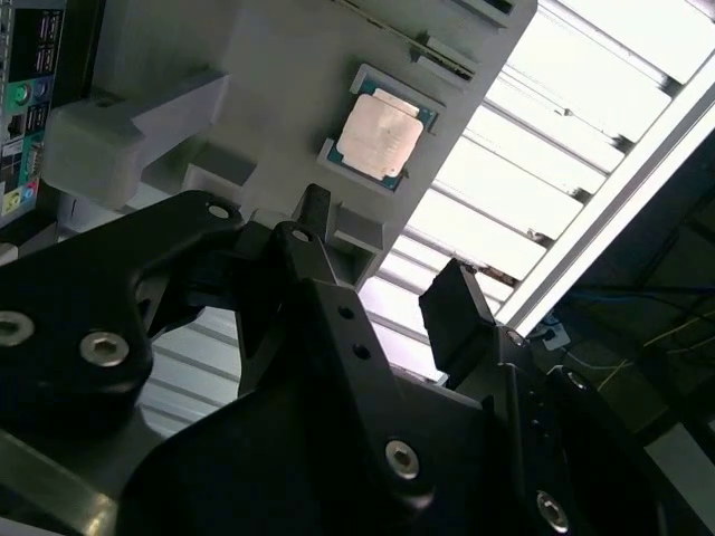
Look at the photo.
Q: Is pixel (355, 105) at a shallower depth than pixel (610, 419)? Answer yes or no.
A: No
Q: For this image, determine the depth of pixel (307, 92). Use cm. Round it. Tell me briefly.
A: 27 cm.
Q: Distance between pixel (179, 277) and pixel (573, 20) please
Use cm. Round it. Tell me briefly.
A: Roughly 27 cm.
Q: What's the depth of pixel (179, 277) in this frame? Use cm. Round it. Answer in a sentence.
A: Pixel (179, 277) sits about 10 cm away.
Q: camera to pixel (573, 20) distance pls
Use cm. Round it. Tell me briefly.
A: Approximately 25 cm.
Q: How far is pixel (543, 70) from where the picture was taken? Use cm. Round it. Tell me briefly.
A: Looks like 26 cm.
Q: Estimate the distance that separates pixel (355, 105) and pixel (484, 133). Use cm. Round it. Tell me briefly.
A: Best guess: 9 cm.
